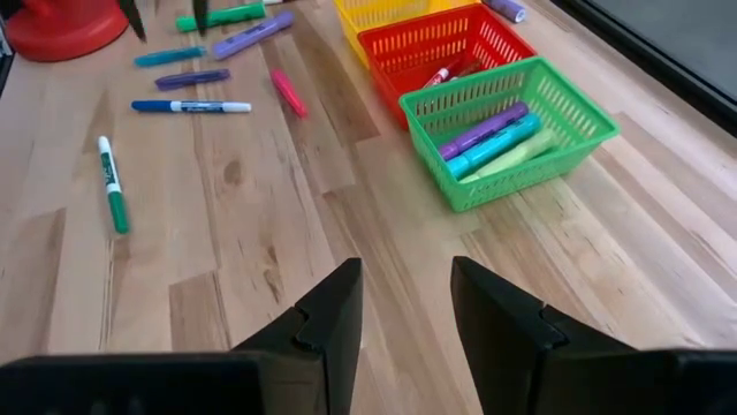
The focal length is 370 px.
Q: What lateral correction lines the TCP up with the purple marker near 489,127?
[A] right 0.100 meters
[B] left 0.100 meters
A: A
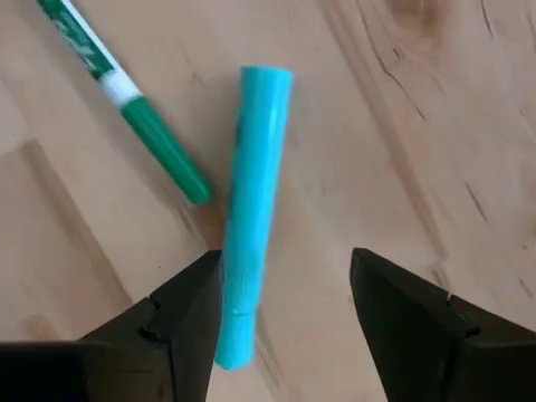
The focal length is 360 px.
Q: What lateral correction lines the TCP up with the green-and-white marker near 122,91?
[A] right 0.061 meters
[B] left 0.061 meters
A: B
